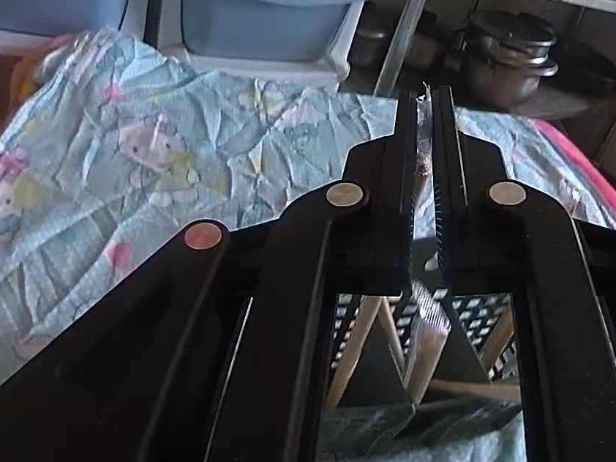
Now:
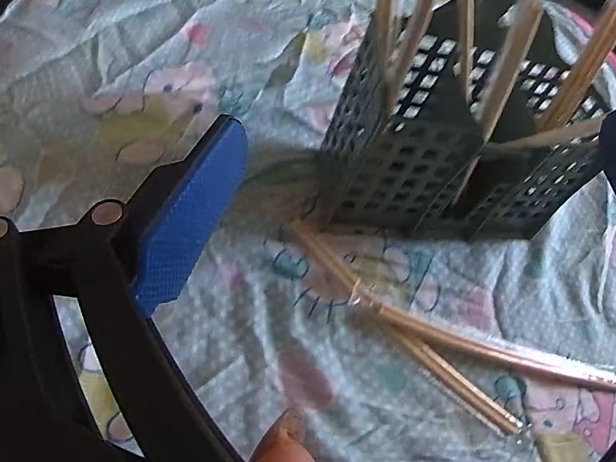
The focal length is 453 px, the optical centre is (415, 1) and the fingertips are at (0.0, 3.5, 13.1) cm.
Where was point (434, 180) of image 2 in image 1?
[378, 423]
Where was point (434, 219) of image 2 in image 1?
[389, 441]
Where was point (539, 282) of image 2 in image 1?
out of view
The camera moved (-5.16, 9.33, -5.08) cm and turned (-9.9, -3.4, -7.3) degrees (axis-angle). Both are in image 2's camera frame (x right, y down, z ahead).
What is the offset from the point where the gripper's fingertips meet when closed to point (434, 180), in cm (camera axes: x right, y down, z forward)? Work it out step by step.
Same point in image 1: (378, 423)
Lens distortion: too large to triangulate
Depth by eye ≈ 25.2 cm
Right of the camera ≈ 1.1 cm
Down from the camera ≈ 10.6 cm
Offset = (right, down, depth) − fingertips = (1.1, 10.6, 25.2) − (0.0, 3.5, 13.1) = (1.1, 7.1, 12.1) cm
Would the fingertips close on that exact spot? no
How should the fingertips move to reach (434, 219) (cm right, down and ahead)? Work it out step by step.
Same point in image 1: (389, 441)
Lens distortion: too large to triangulate
Depth by eye ≈ 27.8 cm
Right of the camera ≈ 1.3 cm
Down from the camera ≈ 14.6 cm
Offset = (right, down, depth) − fingertips = (1.3, 14.6, 27.8) − (0.0, 3.5, 13.1) = (1.3, 11.1, 14.7) cm
Would the fingertips close on that exact spot? no
